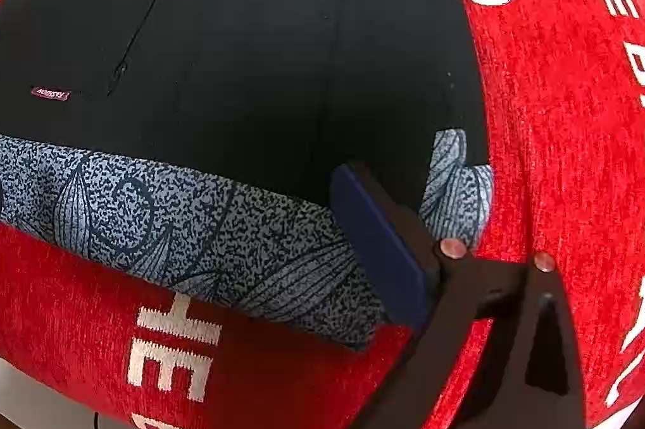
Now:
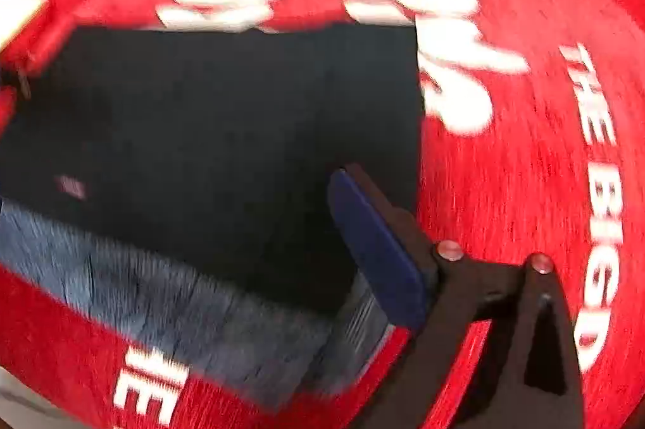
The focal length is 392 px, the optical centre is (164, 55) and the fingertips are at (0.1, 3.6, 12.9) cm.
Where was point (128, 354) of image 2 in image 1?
[141, 313]
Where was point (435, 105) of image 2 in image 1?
out of view
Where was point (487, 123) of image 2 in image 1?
out of view
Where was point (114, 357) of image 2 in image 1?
[122, 320]
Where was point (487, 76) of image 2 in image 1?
out of view
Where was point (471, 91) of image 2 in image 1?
out of view
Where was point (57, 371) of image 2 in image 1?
[55, 349]
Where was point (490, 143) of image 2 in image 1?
[521, 17]
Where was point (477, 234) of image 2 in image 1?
[535, 103]
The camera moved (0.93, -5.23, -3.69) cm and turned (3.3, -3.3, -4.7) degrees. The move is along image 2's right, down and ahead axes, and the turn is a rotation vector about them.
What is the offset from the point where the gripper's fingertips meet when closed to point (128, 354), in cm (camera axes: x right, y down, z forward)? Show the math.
In image 1: (141, 313)
Lens distortion: too large to triangulate
Estimated depth: about 18.7 cm
Right of the camera: about -2.2 cm
Down from the camera: about 18.2 cm
Offset = (right, down, depth) - fingertips = (-2.2, 18.2, 18.7) - (0.1, 3.6, 12.9) = (-2.3, 14.6, 5.8) cm
Between the fingers? no
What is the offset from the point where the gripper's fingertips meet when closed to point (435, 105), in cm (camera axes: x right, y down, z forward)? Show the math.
In image 1: out of view, so can't triangulate
Estimated depth: about 21.5 cm
Right of the camera: about 18.1 cm
Down from the camera: about 3.4 cm
Offset = (right, down, depth) - fingertips = (18.1, 3.4, 21.5) - (0.1, 3.6, 12.9) = (18.0, -0.2, 8.6) cm
Between the fingers? no
